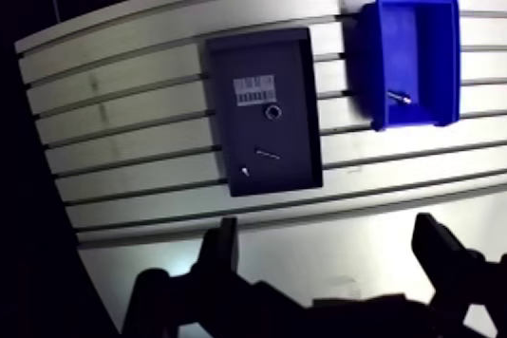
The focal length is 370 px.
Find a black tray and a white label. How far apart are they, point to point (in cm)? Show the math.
Black tray: at (304, 103), depth ≈ 46.0 cm
White label: at (254, 89), depth ≈ 45.3 cm
Gap across the image ≈ 6.5 cm
Depth gap = 46.0 − 45.3 = 0.7 cm
Distance = √(gap across the image² + depth gap²) = √(6.5² + 0.7²) = 6.5 cm
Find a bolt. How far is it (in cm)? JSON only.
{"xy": [396, 96], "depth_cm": 45.2}
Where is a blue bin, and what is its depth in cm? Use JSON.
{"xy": [436, 58], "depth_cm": 41.0}
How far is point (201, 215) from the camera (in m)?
0.541
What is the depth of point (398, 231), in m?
0.534
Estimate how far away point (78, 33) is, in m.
0.433
